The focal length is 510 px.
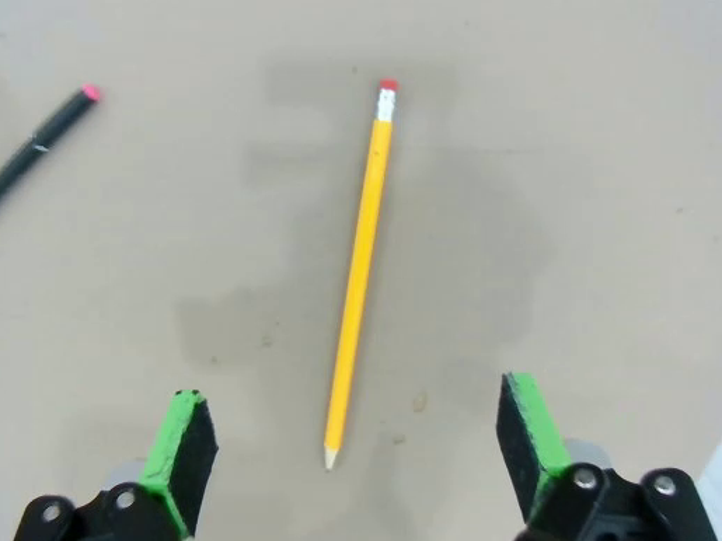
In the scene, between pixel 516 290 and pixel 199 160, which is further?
pixel 516 290

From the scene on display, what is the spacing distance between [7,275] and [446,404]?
22.1cm

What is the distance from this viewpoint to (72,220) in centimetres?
19.9

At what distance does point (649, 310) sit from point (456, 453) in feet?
0.415

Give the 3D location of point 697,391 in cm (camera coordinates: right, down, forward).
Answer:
(20.6, 7.3, 25.7)

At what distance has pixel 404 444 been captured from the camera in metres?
0.242

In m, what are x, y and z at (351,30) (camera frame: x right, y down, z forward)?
(-0.004, -0.098, 0.192)

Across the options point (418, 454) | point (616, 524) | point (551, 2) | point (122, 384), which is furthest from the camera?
point (418, 454)

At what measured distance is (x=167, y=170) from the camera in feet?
0.652

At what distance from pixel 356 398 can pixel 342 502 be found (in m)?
0.064

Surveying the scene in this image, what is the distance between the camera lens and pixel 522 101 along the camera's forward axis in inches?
8.11

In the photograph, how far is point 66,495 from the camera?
0.767ft

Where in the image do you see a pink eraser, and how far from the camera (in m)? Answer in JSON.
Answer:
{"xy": [389, 84], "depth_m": 0.196}

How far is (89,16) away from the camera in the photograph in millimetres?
178

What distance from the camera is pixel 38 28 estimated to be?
6.92 inches

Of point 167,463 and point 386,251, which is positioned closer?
point 167,463

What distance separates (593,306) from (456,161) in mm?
101

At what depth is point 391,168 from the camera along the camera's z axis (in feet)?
0.682
